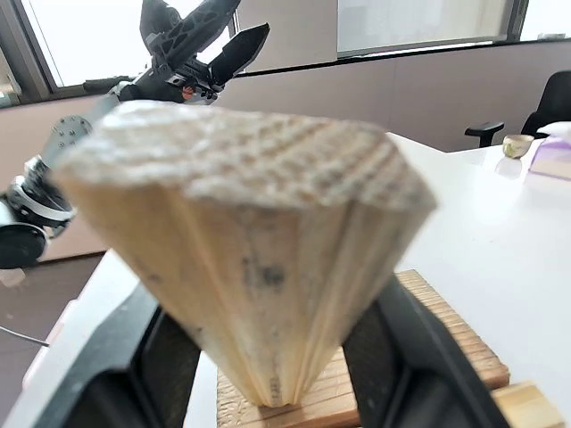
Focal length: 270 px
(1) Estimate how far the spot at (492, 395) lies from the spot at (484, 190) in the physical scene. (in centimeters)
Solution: It's about 59.7 centimeters.
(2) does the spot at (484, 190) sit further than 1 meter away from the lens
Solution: no
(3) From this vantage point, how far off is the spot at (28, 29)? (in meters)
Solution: Maybe 1.134 meters.
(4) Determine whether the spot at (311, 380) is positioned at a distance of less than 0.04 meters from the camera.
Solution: no
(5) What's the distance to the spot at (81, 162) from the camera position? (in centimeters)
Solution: I'd say 4.7 centimeters.
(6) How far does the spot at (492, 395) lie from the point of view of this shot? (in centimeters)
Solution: I'd say 4.8 centimeters.
